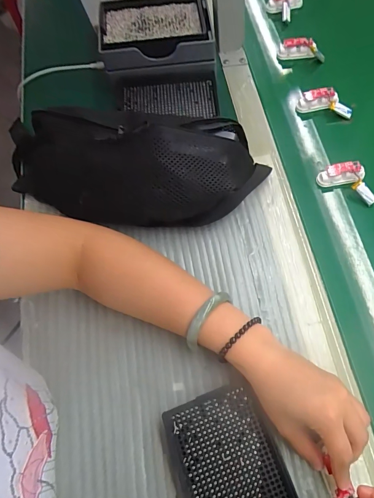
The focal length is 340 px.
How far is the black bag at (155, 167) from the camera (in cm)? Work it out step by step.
Opposite edges: (11, 161), (268, 175)
Physical size ≈ 30.2 cm
Size in the image = √((268 - 11)² + (175 - 161)²) = 257 px
Depth = focal length · physical size / size in the image = 340 · 30.2 / 257 = 40.0 cm
